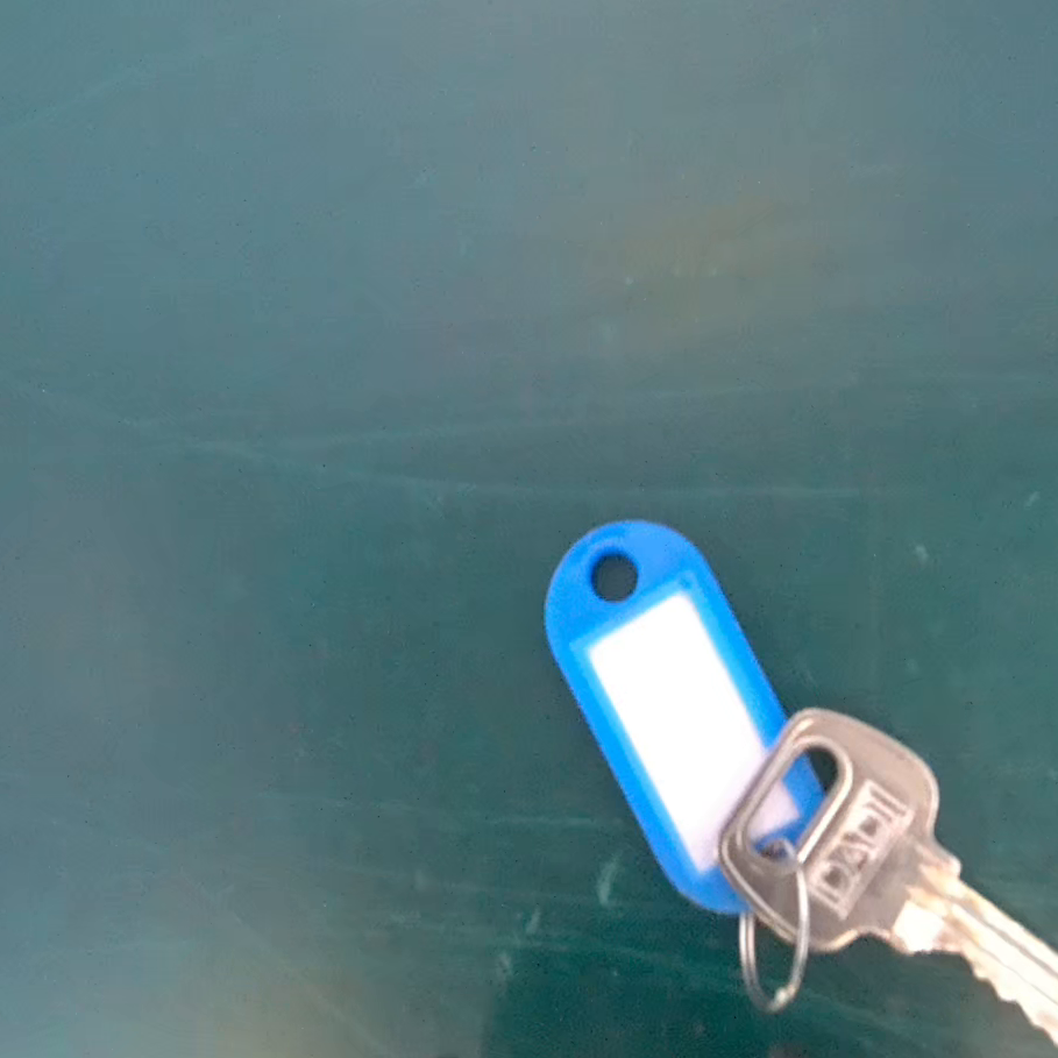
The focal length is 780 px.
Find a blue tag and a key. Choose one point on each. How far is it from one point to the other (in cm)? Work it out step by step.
Blue tag: pixel (644, 636), depth ≈ 9.5 cm
Key: pixel (885, 888), depth ≈ 9.2 cm
Gap in the image plane ≈ 3.9 cm
Depth gap = 9.5 - 9.2 = 0.3 cm
Total distance = sqrt(gap in the image plane^2 + depth gap^2) = sqrt(3.9^2 + 0.3^2) = 3.9 cm
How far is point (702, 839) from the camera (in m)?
0.094
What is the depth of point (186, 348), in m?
0.113
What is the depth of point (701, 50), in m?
0.102
